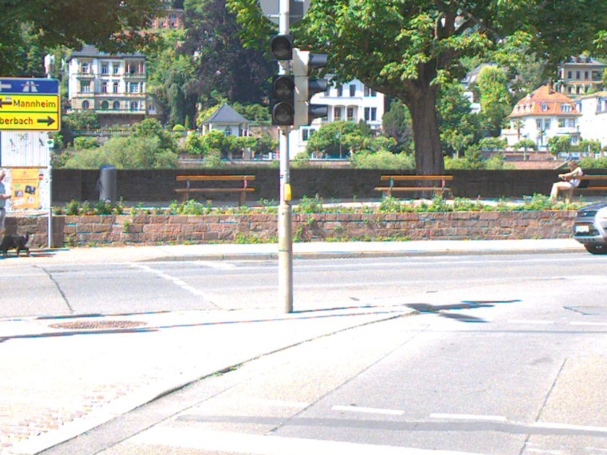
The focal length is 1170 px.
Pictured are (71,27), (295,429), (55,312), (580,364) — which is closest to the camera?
(295,429)

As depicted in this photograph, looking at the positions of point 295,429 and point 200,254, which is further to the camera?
point 200,254

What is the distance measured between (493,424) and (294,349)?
3.39m

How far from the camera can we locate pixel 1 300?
15485mm

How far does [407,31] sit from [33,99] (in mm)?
12640

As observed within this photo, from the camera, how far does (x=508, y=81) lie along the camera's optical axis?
32.9 m

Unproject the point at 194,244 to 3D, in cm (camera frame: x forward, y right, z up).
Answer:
(2666, -249, -38)

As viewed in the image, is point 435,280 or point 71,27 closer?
point 435,280

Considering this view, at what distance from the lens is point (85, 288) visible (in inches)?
658

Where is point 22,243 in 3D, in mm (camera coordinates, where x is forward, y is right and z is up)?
(23976, -5766, -305)

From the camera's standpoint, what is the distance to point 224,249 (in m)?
25.5

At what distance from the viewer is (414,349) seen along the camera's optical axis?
11.1 meters

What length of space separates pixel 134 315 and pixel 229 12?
85.6 feet

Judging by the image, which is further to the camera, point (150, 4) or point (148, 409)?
point (150, 4)

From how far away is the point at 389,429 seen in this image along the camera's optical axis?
7.71 metres

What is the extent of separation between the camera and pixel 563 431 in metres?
7.71

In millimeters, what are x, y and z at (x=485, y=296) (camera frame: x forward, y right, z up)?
(16103, 2490, -901)

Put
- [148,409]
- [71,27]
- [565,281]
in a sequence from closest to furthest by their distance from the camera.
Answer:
[148,409] → [565,281] → [71,27]

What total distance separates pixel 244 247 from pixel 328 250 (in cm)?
212

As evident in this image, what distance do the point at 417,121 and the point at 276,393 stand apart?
27.4m

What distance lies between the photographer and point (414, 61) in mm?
31411

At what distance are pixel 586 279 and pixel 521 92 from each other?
51.0 ft

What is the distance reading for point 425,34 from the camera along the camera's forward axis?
1291 inches
